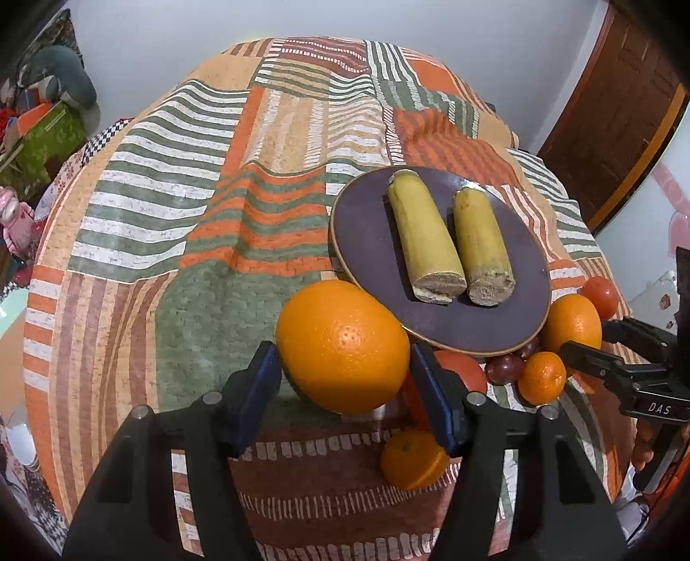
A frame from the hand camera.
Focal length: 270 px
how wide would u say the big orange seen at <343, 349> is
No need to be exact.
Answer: roughly 6 centimeters
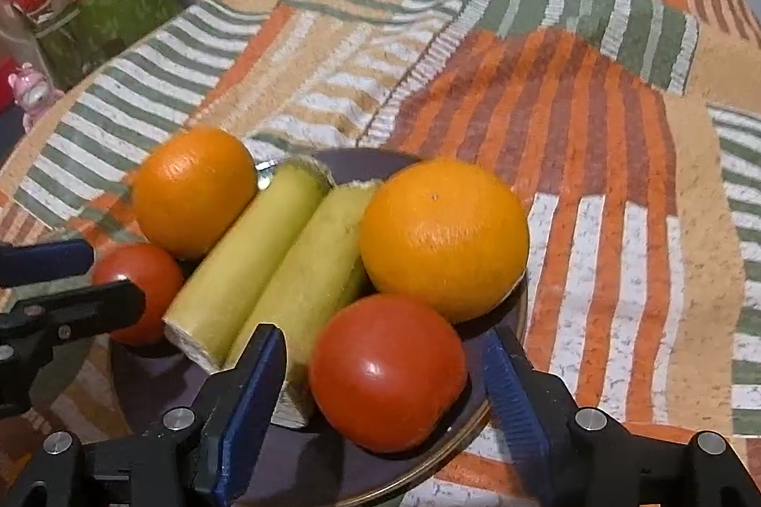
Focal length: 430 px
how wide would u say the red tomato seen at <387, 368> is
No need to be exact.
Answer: roughly 4 centimeters
